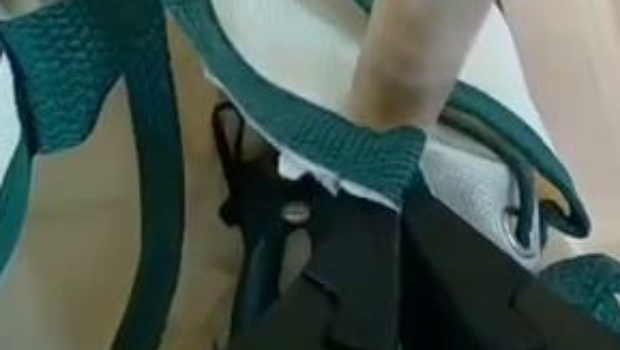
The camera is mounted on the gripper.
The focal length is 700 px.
Pixel column 331, row 151 appears at a camera distance of 4.3 in.
From the viewpoint of this photo, pixel column 597, row 175 is 9.2 in away.
The image puts pixel column 535, row 346 at a depth of 2.4 in.
Comparing pixel column 262, row 323 and pixel column 535, row 220, the smaller distance from the camera belongs to pixel column 262, row 323.
The z-distance from the camera to pixel column 355, row 252 is 3.2 in.
Looking through the camera, pixel column 361, row 235 is about 3.4 in away.
Measured point to point, pixel column 535, row 346 and pixel column 597, row 175 are 7.5 in apart.
